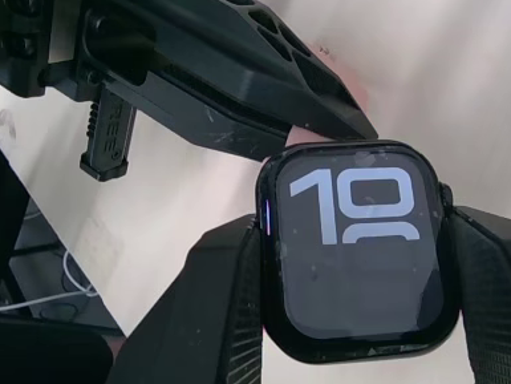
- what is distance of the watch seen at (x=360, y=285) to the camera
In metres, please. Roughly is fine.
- 0.09 metres.
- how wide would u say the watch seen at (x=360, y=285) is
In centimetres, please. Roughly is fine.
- 3 centimetres.
